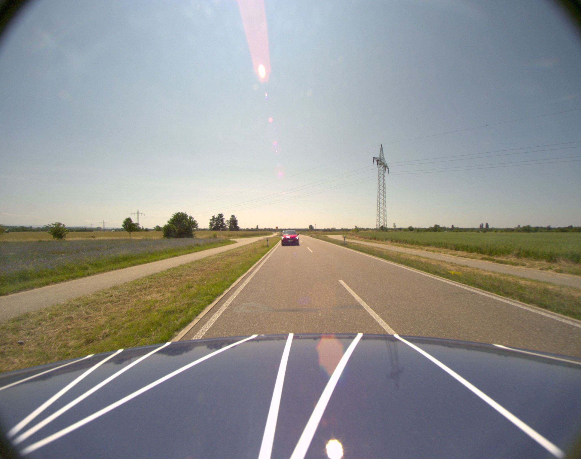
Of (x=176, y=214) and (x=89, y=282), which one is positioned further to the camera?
(x=176, y=214)

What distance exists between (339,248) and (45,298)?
50.9 feet

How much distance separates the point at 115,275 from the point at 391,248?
61.2 feet

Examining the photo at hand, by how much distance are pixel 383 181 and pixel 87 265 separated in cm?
6743

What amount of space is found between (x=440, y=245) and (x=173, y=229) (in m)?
48.3

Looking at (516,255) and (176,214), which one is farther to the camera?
(176,214)

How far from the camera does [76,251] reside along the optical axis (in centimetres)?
1613

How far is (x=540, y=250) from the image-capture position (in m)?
10.7

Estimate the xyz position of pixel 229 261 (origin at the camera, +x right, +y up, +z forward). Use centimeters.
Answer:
(-356, -169, 1171)

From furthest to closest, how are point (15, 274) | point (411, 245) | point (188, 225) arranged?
point (188, 225) → point (411, 245) → point (15, 274)

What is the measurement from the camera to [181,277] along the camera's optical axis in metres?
8.01

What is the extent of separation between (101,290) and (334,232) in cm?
6540

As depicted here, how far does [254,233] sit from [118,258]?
61.7m

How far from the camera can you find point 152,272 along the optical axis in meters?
9.22

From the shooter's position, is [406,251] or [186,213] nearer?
[406,251]

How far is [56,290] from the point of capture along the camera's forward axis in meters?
6.77

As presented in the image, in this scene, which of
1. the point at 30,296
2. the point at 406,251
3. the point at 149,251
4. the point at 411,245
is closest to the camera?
the point at 30,296

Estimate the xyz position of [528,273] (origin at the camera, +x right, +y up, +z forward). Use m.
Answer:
(9.31, -1.66, 8.03)

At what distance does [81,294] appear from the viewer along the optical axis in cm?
619

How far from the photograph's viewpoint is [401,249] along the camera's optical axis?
17.8m

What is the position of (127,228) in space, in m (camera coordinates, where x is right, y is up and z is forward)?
(-34.65, 0.77, 43.07)

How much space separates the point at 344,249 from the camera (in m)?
16.2

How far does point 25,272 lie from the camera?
708cm
